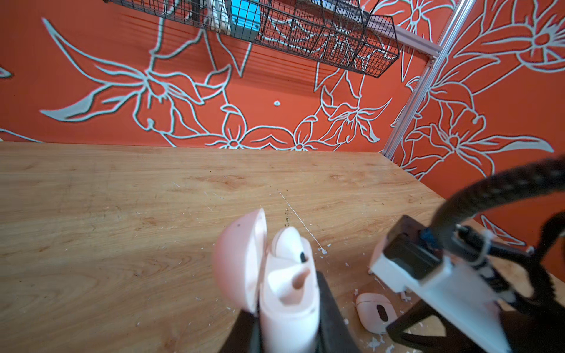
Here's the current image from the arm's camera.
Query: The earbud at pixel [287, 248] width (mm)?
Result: 13
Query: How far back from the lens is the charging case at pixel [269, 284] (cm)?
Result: 7.0
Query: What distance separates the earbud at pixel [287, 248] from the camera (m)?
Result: 0.081
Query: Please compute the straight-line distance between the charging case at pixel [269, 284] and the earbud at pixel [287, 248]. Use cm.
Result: 1.5
